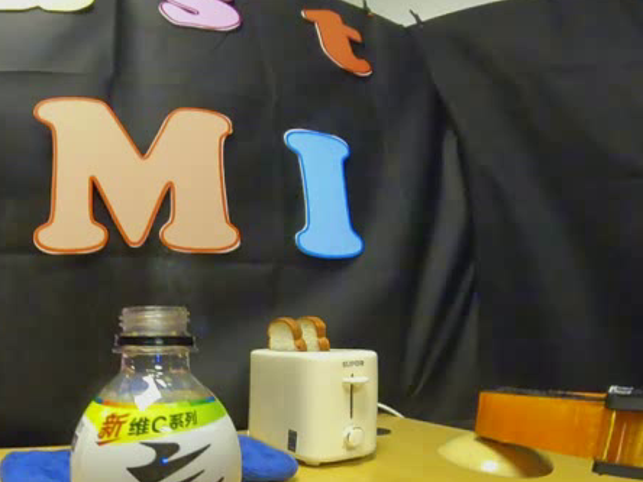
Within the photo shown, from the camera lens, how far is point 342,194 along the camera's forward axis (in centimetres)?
94.9

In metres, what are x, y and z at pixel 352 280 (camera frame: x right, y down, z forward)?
(0.060, 0.081, 0.898)

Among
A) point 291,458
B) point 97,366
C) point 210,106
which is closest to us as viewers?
point 291,458

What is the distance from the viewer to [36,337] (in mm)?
548

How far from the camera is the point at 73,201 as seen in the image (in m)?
0.620

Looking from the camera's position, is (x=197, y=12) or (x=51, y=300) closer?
(x=51, y=300)

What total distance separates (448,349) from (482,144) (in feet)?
2.146

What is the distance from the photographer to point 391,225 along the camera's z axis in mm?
989

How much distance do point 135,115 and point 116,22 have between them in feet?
0.845

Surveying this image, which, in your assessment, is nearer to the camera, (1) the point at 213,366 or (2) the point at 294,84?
(1) the point at 213,366

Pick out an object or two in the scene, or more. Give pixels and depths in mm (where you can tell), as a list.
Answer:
- blue cloth (48, 479): 325 mm
- lid (493, 455)
- white toaster (310, 404): 473 mm

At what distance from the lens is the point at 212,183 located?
2.572 ft

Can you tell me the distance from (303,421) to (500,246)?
0.791 m

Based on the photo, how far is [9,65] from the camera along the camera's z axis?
61.3 cm

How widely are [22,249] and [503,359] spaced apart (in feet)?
3.174

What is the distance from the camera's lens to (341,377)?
495 millimetres

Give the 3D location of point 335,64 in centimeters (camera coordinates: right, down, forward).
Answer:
(8.3, -52.2, 115.5)

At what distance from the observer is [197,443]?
0.384 feet
